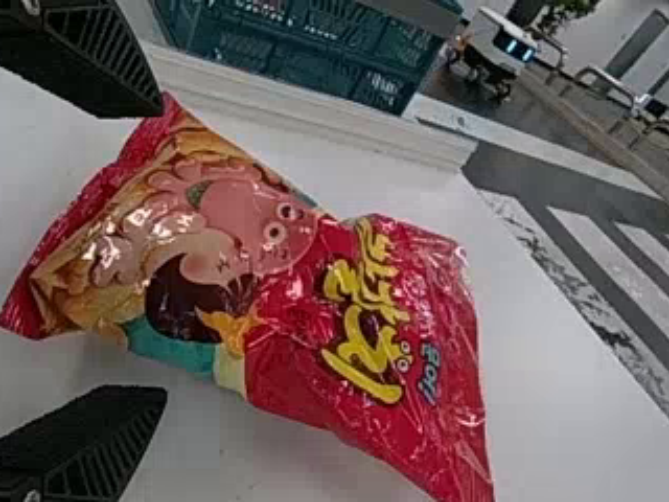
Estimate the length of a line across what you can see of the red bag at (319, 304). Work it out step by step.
Physical size ~ 20.9 cm
Opposite edges: (71, 206), (476, 366)
Apparent size = sqrt((476 - 71)**2 + (366 - 206)**2) = 435 px
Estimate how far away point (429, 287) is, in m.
0.249
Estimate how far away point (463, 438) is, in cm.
20.3
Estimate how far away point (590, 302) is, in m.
2.339
